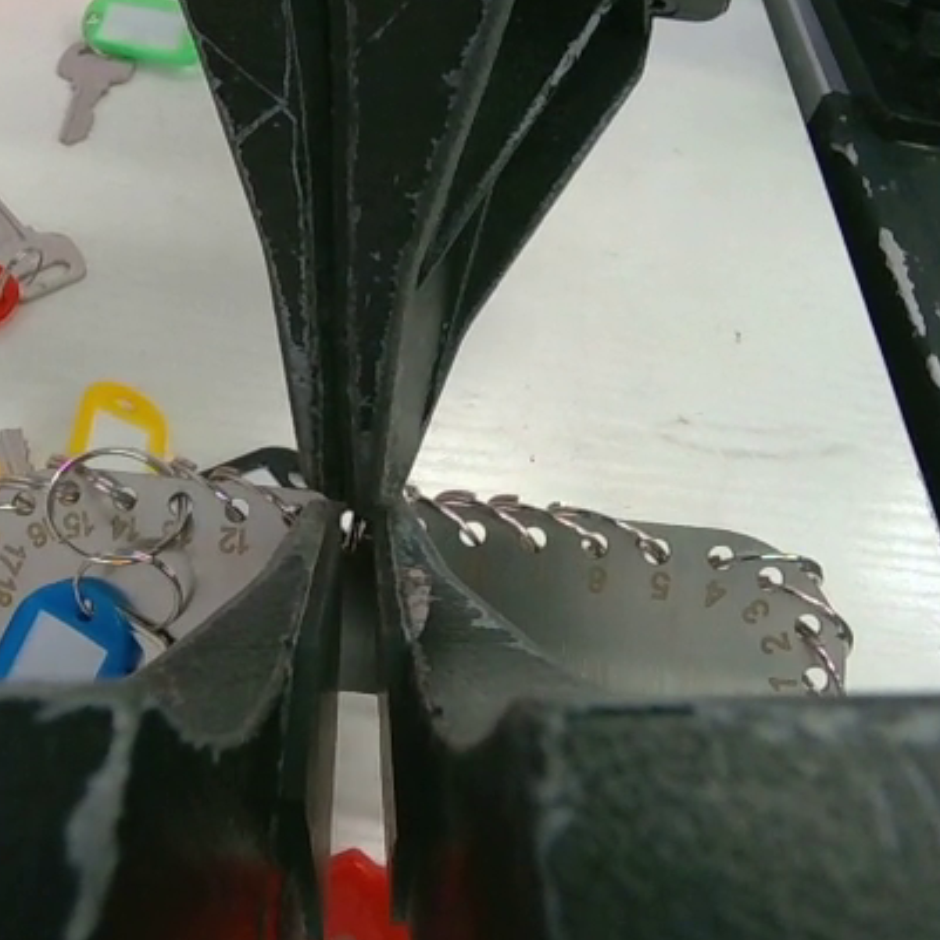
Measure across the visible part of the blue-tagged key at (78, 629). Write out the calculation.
Real size ≈ 2.1 cm
Opposite edges: (5, 629), (130, 629)
Size in the image = 130 − 5 = 125 px
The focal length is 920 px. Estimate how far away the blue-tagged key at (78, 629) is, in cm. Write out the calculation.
Depth = focal length × real size / size in the image = 920 × 2.1 / 125 = 15.5 cm
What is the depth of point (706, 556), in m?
0.145
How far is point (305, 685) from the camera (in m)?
0.084
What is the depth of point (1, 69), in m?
0.300
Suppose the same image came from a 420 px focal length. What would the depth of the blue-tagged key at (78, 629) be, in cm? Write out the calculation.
Depth = focal length × real size / size in the image = 420 × 2.1 / 125 = 7.1 cm
